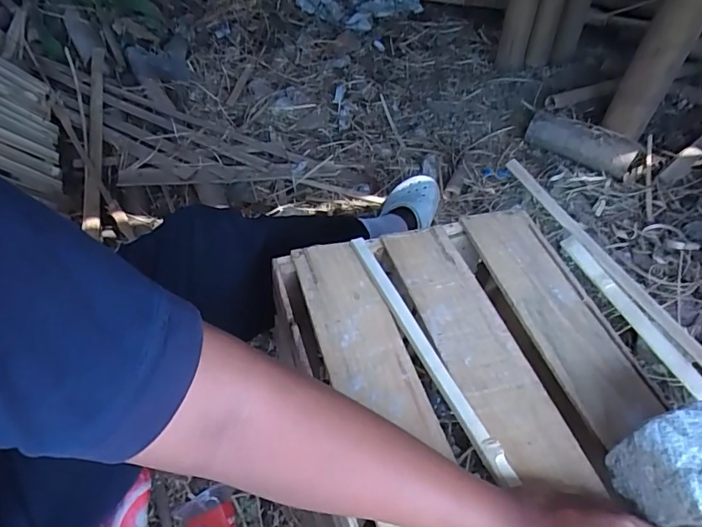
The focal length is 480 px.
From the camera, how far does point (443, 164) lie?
1.198 meters

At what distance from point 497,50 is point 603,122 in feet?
1.490

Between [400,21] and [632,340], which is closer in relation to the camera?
[632,340]

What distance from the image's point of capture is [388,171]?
3.852 ft

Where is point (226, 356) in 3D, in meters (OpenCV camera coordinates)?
(-0.075, 0.055, 0.287)

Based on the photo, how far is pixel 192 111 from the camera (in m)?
1.225

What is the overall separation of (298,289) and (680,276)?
0.846 metres

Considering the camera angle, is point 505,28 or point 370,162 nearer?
point 370,162

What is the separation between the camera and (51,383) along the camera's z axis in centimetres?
22.3

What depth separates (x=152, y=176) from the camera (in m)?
1.042

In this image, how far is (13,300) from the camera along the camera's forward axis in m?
0.216

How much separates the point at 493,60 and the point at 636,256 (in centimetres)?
78.2

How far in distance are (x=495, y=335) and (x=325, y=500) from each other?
0.968ft

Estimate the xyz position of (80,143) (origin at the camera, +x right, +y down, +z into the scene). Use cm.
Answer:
(-61.1, -27.0, 108.1)

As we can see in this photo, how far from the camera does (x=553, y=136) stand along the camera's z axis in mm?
1178

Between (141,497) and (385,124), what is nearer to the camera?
(141,497)

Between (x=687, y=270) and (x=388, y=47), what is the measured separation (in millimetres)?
1036

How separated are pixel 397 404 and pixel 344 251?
204 millimetres

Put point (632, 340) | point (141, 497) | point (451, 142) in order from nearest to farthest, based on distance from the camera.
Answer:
point (141, 497) < point (632, 340) < point (451, 142)

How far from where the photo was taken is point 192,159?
1.052m

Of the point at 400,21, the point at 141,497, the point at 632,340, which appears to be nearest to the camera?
the point at 141,497

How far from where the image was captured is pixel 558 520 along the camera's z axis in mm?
365

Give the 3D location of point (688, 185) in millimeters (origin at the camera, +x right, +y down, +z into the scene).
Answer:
(805, -185, 1143)
